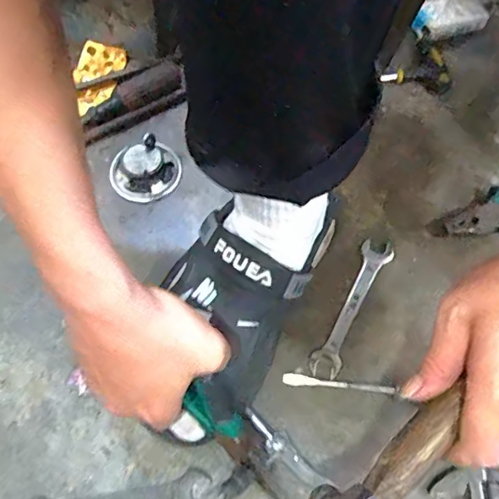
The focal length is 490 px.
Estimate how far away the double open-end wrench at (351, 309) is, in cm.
46.1
